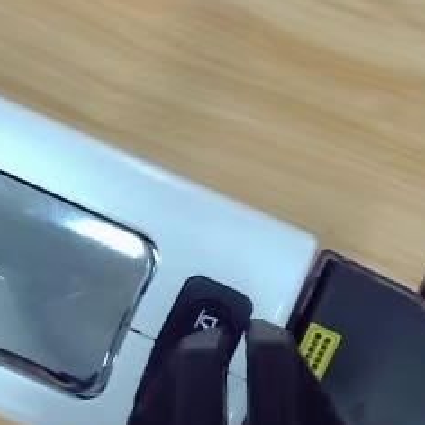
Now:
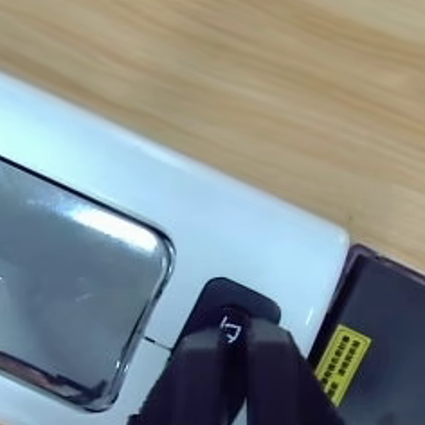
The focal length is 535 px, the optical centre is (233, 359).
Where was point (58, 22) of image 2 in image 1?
[52, 51]
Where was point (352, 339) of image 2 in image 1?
[323, 336]
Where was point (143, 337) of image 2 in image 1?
[129, 329]
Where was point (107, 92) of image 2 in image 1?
[98, 116]
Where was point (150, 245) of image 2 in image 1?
[136, 248]
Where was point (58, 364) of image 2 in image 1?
[56, 358]
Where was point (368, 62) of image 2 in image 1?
[343, 86]
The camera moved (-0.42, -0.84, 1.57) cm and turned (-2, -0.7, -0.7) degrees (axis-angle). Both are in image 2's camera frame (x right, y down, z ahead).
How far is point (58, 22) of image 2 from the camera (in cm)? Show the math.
Same point in image 1: (52, 51)
Lens distortion: small
With the camera's turn undone = (52, 51) rotated by (2, 0.7, 0.7) degrees = (59, 25)
Disparity in y = 25 - 22 = 3 px, too small to triangulate
Depth by eye ≈ 33.9 cm
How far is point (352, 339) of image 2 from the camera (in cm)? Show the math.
Same point in image 1: (323, 336)
Lens distortion: small
With the camera's turn undone = (323, 336) rotated by (2, 0.7, 0.7) degrees = (330, 318)
Disparity in x = 330 - 352 = -22 px
Pixels from centre = 330 - 233 = 97 px
Depth = (focal length × move right - pixels from centre × move ahead) / disparity = (535 × (-0.42) - 97 × 1.57) / (-22) = (-224.7 - 152.29) / (-22) = -376.99 / (-22) = 17.1 cm
